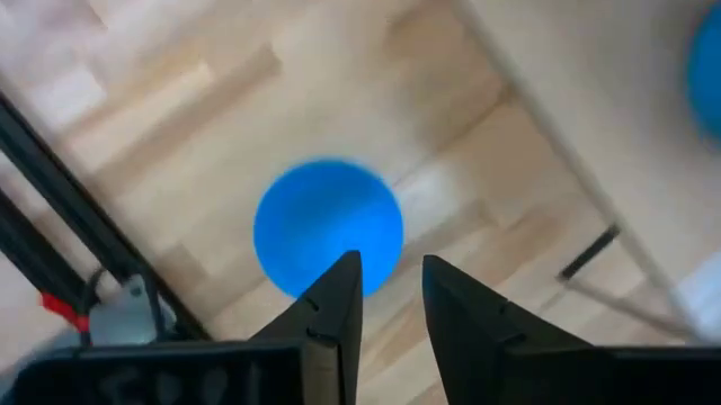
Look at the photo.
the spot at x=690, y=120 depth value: 0.207 m
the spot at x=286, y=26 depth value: 0.318 m
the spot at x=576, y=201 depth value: 0.362 m
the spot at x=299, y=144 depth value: 0.328 m
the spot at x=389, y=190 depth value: 0.310 m
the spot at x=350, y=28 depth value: 0.325 m
